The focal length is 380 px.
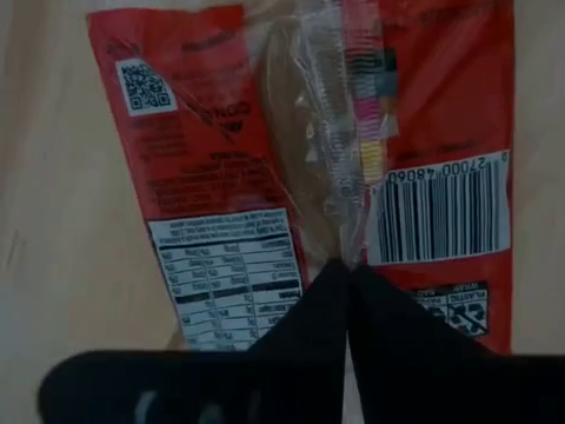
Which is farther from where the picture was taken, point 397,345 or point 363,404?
point 363,404

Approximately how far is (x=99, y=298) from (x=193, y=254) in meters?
0.04

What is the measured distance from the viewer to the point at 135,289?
12.5 cm

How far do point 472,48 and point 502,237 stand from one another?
0.05m

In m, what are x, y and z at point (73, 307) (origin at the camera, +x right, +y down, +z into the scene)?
(-0.068, 0.031, 0.129)

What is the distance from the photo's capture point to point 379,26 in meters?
0.09

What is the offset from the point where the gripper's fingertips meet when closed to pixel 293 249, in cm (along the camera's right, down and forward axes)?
(-1.6, -0.9, 0.1)

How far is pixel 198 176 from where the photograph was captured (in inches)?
4.20

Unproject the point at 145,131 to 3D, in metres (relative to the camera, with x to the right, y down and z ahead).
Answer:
(-0.036, -0.021, 0.104)

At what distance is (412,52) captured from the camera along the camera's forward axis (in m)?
0.09

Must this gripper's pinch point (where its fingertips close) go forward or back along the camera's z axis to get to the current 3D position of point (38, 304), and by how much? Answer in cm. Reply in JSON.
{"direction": "forward", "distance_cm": 2.2}

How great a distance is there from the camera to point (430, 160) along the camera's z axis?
9.9 cm

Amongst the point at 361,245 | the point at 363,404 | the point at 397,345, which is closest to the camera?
the point at 397,345

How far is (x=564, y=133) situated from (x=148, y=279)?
0.13 meters

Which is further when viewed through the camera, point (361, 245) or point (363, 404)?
point (361, 245)

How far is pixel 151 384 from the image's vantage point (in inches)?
1.38

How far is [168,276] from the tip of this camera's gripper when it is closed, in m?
0.05

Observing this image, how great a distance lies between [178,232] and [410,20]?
0.273ft

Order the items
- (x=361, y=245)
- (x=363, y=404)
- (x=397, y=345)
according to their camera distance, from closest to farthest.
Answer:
(x=397, y=345)
(x=363, y=404)
(x=361, y=245)

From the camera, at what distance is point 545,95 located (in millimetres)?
95

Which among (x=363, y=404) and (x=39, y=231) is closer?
(x=363, y=404)

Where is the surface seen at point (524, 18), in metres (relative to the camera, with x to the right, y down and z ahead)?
(0.061, -0.049, 0.090)

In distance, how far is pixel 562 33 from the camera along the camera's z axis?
0.296 feet

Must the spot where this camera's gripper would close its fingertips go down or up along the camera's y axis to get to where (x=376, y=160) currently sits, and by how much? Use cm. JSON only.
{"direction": "up", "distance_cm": 3.4}

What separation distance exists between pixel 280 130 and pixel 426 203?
44 millimetres

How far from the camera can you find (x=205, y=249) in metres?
0.11

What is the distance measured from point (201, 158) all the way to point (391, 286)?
5.9 cm
